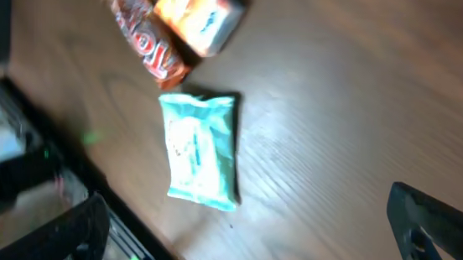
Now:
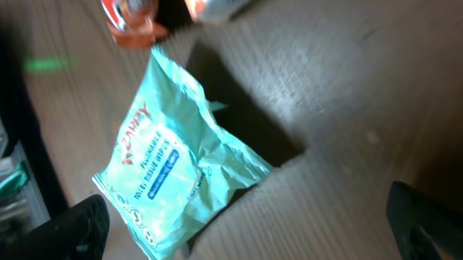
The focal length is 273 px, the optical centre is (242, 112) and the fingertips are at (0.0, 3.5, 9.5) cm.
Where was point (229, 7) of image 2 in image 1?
[217, 47]
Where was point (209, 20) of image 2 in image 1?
[210, 55]
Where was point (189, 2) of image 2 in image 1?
[201, 50]
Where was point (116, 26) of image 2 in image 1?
[160, 78]
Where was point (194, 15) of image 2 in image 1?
[204, 54]
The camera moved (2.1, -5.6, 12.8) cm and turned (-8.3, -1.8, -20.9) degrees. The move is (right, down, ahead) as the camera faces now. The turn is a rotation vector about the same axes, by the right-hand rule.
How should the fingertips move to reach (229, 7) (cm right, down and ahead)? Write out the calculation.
Match in image 1: (217, 47)
Lens distortion: small, but the parallax is too slight for a reliable depth
Depth by eye ≈ 11.7 cm
Right of the camera = (x - centre x) × depth / focal length = (229 - 242) × 11.7 / 273 = -0.6 cm
Down from the camera = (y - centre y) × depth / focal length = (7 - 112) × 11.7 / 273 = -4.5 cm
Offset = (right, down, depth) - fingertips = (-0.6, -4.5, 11.7) - (0.0, 3.5, 9.5) = (-0.6, -8.0, 2.2) cm
Would the fingertips close on that exact spot? no
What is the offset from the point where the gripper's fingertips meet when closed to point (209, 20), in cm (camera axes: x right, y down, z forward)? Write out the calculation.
Match in image 1: (210, 55)
Lens distortion: small
With the camera's turn undone = (210, 55) rotated by (8.3, 1.8, 20.9) degrees = (248, 7)
Shift in x = 248 - 209 = 39 px
Pixels from centre = 248 - 242 = 6 px
Depth = (focal length × move right - pixels from centre × move ahead) / shift = (273 × 2.1 - 6 × 12.8) / 39 = (573.3 - 76.8) / 39 = 496.5 / 39 = 12.7 cm
Right of the camera = (x - centre x) × depth / focal length = (209 - 242) × 12.7 / 273 = -1.5 cm
Down from the camera = (y - centre y) × depth / focal length = (20 - 112) × 12.7 / 273 = -4.3 cm
Offset = (right, down, depth) - fingertips = (-1.5, -4.3, 12.7) - (0.0, 3.5, 9.5) = (-1.5, -7.8, 3.2) cm
Would the fingertips close on that exact spot? no
